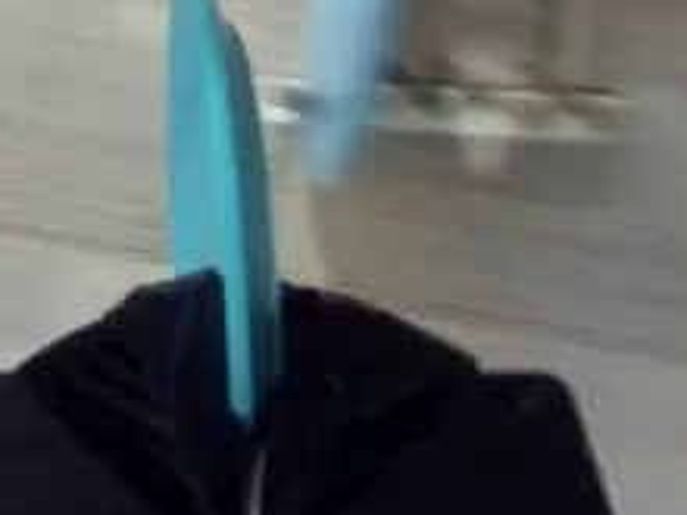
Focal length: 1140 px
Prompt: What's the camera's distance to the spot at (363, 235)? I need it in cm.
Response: 41.1cm from the camera.

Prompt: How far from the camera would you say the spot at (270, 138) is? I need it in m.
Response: Somewhere near 0.407m.

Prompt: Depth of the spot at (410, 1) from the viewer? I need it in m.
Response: The spot at (410, 1) sits about 0.397m away.

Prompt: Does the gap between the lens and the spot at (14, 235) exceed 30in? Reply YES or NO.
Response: NO

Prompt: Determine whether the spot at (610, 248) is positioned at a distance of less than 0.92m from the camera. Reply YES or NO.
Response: YES

